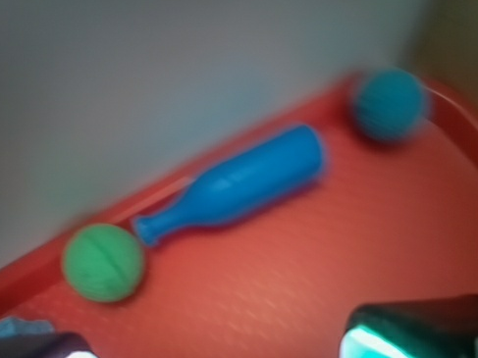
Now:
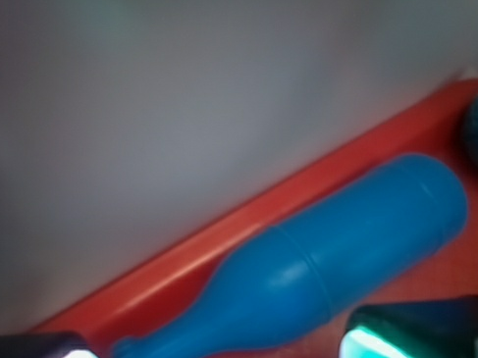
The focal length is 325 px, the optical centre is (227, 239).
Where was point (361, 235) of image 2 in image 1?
[266, 166]
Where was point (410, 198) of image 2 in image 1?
[297, 147]
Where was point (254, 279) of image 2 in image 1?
[207, 185]
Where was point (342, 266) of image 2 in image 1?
[253, 181]
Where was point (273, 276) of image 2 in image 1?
[216, 184]
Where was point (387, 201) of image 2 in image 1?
[283, 148]
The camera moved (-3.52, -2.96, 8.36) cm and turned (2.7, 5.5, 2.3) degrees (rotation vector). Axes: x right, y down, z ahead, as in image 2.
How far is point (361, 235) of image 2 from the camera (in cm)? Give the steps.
Match in image 1: (266, 166)
Lens distortion: small
With the camera's turn undone = (266, 166) rotated by (-2.7, -5.5, -2.3) degrees = (232, 181)
Parallax in x = 232 - 361 = -129 px
Pixels from centre = 232 - 227 = 5 px
Depth = (focal length * move right - pixels from centre * move ahead) / parallax = (325 * (-3.52) - 5 * 8.36) / (-129) = (-1144 - 41.8) / (-129) = -1185.8 / (-129) = 9.2 cm
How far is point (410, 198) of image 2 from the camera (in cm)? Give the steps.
Match in image 1: (297, 147)
Lens distortion: too large to triangulate
Estimated depth ≈ 9.3 cm
